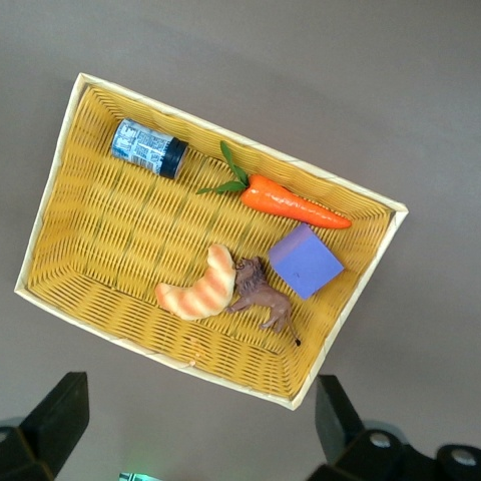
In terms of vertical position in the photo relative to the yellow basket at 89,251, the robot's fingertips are further down.
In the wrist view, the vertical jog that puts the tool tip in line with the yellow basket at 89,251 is 0.6 centimetres up.
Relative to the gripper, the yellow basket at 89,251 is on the left.
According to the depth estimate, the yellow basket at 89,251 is 52.4 centimetres from the camera.
